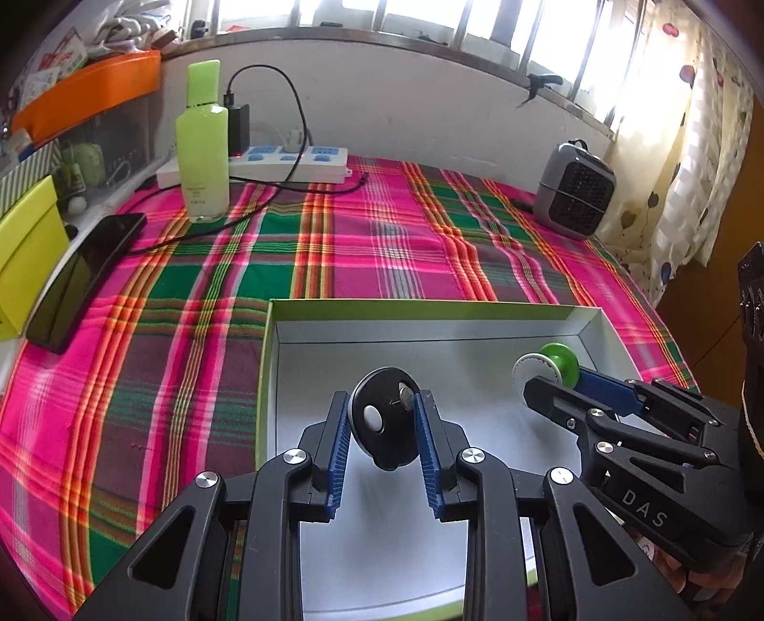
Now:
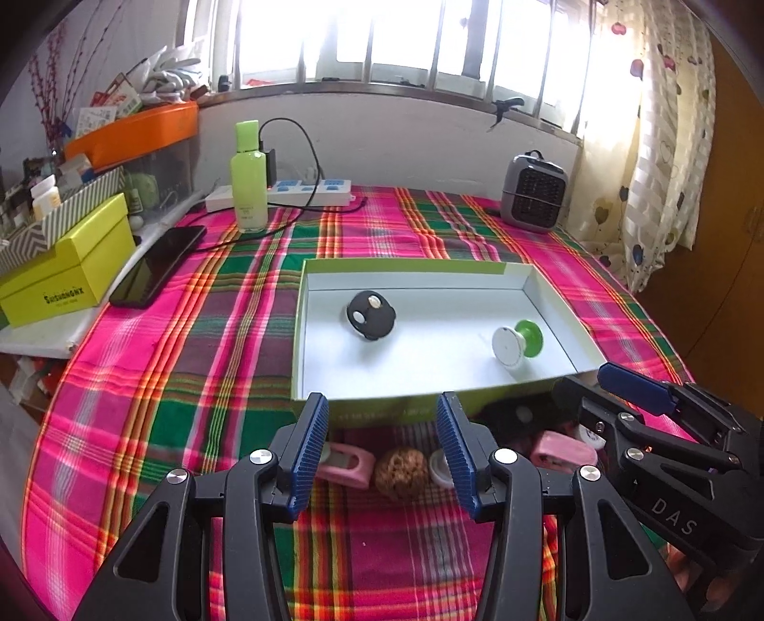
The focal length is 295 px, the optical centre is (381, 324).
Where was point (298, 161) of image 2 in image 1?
[280, 121]
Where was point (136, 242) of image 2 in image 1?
[70, 236]
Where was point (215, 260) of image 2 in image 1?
[149, 270]
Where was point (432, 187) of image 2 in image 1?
[447, 166]
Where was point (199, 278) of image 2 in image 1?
[124, 305]
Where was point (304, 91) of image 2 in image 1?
[297, 36]
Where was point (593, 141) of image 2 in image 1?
[628, 138]
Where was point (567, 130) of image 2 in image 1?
[600, 120]
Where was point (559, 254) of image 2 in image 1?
[600, 273]
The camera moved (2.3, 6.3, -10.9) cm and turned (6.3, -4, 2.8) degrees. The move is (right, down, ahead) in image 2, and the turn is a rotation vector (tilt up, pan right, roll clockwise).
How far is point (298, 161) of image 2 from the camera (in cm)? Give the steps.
Match in image 1: (280, 121)
Lens distortion: too large to triangulate
Estimated depth ≈ 54.4 cm
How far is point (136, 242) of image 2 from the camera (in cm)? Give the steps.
Match in image 1: (70, 236)
Lens distortion: too large to triangulate
Estimated depth ≈ 33.3 cm
